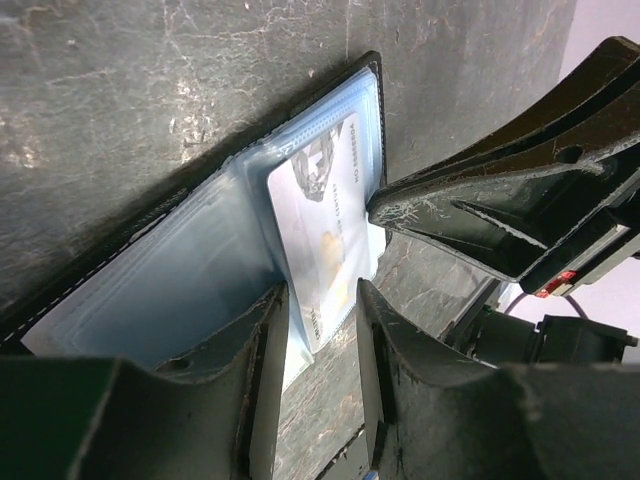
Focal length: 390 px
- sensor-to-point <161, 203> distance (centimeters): 10
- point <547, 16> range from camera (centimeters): 41
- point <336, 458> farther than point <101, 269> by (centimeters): 15
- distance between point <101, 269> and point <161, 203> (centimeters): 2
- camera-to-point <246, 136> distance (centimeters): 12
